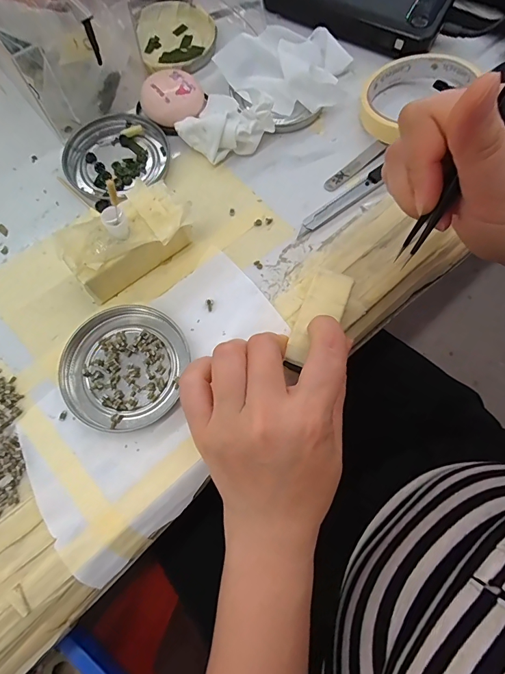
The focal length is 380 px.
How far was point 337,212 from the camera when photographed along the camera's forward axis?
282 millimetres

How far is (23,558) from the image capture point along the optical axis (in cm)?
21.0

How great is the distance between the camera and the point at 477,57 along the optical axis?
0.347 m

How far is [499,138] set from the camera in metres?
0.153

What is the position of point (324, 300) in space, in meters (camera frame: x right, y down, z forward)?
(0.044, -0.022, 0.235)

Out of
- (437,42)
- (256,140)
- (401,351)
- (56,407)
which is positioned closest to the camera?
(56,407)

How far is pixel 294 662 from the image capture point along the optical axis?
21.3 centimetres

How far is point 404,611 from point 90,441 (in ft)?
0.761

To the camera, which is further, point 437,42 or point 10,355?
point 437,42

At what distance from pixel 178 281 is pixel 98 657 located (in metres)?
0.419

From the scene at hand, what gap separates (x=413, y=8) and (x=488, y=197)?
0.847ft

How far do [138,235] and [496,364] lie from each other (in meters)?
1.076

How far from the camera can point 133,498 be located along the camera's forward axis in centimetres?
22.3

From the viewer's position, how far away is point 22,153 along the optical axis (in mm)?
301

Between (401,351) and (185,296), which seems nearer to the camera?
(185,296)

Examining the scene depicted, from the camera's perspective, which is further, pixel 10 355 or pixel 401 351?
pixel 401 351

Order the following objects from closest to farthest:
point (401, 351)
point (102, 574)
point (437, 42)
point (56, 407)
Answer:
point (102, 574), point (56, 407), point (437, 42), point (401, 351)

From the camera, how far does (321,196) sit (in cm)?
29.0

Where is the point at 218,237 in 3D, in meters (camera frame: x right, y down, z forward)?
(-0.025, -0.072, 0.279)

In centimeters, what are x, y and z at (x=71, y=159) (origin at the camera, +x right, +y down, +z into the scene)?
(-14.2, -13.9, 30.0)

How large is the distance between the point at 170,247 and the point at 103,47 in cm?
18.7

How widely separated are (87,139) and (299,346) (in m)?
0.241

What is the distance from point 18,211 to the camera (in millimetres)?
287
